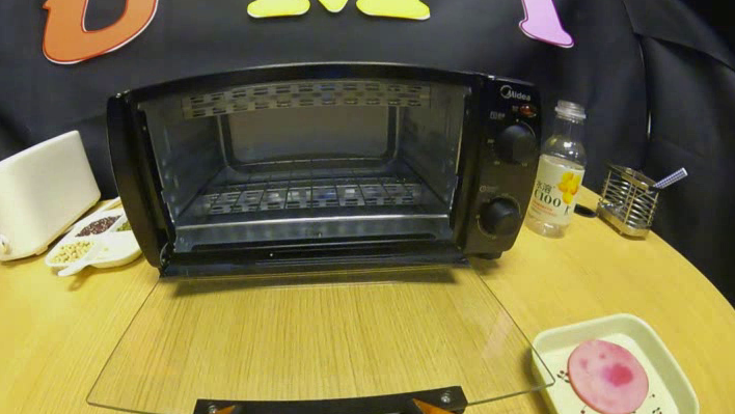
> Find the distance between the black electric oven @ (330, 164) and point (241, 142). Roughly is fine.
Around 13 centimeters.
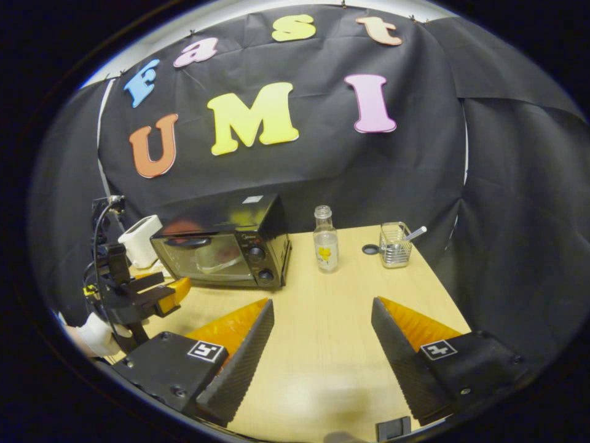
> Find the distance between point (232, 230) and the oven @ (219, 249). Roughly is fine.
Around 7 centimeters.
